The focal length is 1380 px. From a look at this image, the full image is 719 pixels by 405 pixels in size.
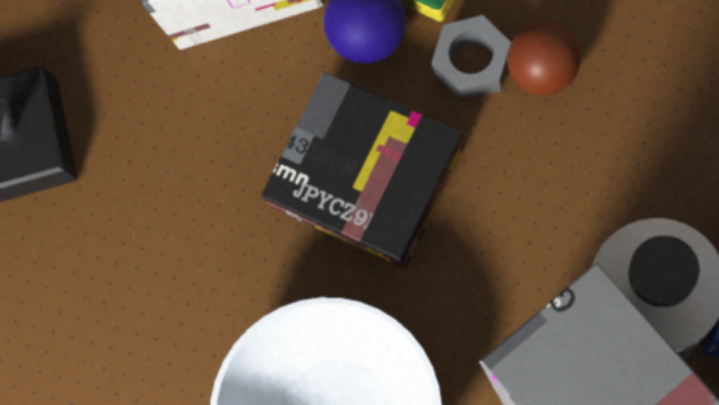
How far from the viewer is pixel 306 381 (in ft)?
2.442

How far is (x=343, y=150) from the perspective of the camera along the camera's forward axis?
29.24 inches

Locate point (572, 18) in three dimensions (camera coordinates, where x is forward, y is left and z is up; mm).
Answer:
(772, -119, 103)

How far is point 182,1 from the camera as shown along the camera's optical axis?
73.8 cm

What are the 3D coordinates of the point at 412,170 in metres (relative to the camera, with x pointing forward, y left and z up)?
(0.735, -0.028, 0.017)

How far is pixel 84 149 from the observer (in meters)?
0.796

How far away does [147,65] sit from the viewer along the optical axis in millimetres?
801

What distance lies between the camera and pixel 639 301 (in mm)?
612

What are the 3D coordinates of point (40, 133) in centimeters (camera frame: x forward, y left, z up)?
(77.1, 17.6, 3.8)

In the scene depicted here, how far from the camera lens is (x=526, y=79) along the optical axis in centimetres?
73.7

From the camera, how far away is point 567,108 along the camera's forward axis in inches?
29.96

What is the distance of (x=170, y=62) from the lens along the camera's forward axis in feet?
2.624
